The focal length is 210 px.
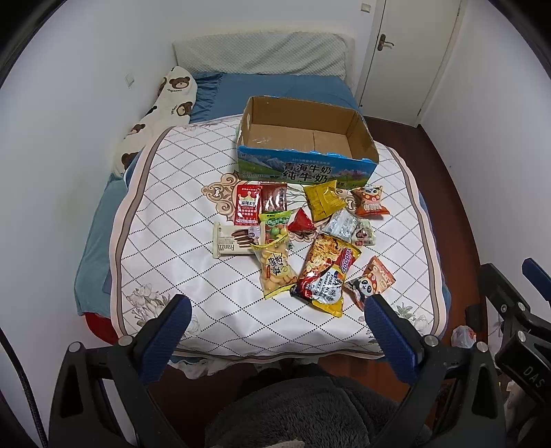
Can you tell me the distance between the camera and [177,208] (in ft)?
1.492

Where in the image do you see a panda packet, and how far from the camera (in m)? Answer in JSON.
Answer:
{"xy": [370, 284], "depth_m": 0.401}

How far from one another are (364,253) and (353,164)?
0.204 m

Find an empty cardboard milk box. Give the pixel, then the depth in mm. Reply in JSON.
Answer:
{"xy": [362, 138], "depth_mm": 522}

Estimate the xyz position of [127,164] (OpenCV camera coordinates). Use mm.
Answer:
(-785, -358, 871)

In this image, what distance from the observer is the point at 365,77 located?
4.814 ft

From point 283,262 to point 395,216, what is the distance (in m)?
0.317

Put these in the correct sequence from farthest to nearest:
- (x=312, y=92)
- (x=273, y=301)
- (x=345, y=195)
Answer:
(x=312, y=92)
(x=345, y=195)
(x=273, y=301)

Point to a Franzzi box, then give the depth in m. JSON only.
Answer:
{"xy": [234, 243], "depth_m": 0.436}

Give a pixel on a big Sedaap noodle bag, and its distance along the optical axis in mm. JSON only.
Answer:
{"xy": [325, 272], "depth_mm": 408}

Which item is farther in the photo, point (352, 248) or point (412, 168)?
point (412, 168)

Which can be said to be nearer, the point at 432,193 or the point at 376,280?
the point at 376,280

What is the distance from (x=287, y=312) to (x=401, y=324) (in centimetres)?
33.9

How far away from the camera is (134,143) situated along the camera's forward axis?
912mm

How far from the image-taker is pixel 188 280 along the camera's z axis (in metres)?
0.407

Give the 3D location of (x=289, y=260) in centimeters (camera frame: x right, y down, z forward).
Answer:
(2.9, 6.1, 45.0)

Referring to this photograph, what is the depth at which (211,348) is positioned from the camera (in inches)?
15.27

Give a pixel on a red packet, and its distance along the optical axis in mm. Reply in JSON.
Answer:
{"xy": [247, 204], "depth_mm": 478}

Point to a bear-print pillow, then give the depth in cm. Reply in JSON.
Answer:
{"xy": [165, 103], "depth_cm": 110.7}

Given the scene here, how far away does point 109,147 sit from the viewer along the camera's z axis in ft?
2.690

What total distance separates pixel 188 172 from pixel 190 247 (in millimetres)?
197

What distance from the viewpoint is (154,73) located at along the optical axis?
40.39 inches

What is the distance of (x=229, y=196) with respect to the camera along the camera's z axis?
48.4 centimetres
